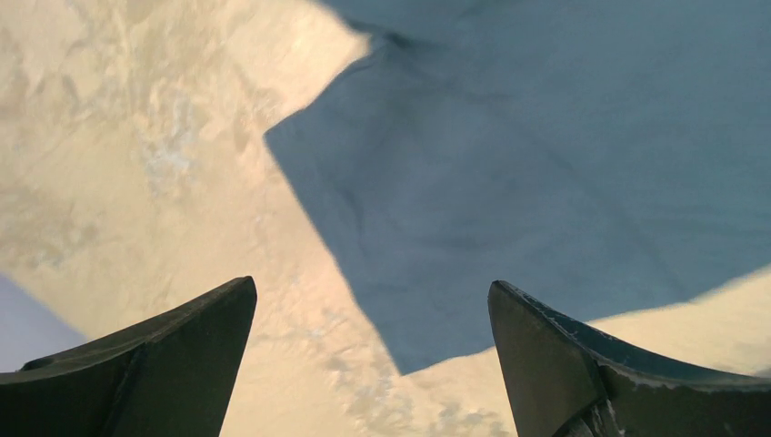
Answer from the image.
How far is it from the fingertips to the garment located at (534,150)? 12.2 cm
